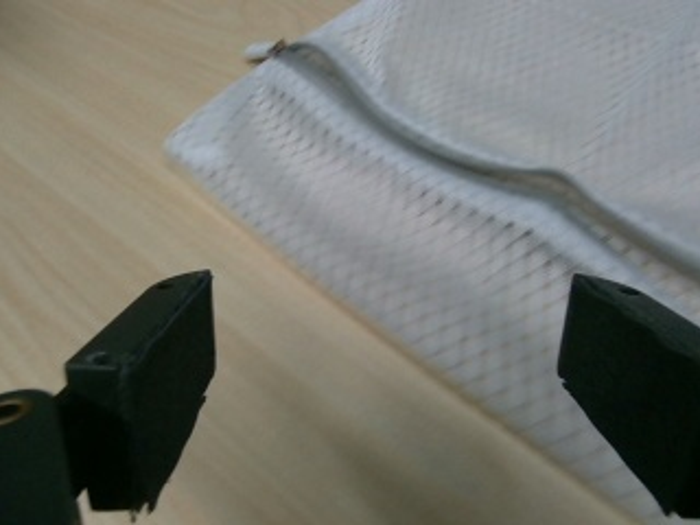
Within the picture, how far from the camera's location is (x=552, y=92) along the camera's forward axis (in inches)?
8.09

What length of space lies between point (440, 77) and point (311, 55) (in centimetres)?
5.9

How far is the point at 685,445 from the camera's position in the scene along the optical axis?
68 mm

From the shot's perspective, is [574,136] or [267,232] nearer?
[267,232]

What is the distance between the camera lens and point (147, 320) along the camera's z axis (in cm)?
7.3

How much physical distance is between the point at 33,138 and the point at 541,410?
0.745ft

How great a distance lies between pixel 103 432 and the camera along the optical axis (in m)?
0.062

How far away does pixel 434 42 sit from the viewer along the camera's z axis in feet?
0.743

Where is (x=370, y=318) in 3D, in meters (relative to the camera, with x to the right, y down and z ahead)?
(0.006, 0.018, 0.150)

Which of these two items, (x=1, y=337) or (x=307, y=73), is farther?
(x=307, y=73)

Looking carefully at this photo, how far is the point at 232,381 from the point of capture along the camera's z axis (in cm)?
14.2

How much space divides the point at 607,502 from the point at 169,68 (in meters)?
0.242

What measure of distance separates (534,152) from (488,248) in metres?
0.053

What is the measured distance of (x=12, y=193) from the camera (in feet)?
0.617

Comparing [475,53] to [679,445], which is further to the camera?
[475,53]

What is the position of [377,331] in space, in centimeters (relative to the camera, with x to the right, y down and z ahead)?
(0.8, 2.1, 14.8)

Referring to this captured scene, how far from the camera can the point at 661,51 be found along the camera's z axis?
21.6 centimetres
